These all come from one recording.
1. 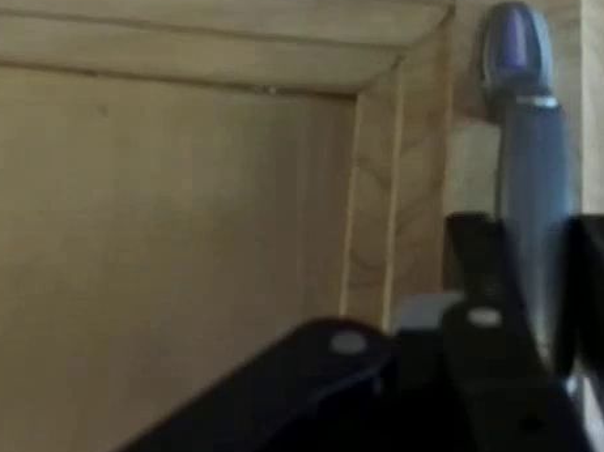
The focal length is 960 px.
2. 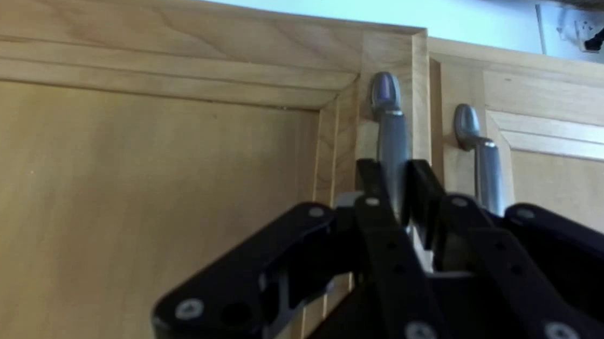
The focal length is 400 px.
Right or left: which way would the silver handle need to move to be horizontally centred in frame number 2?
Left
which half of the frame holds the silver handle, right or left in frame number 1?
Right
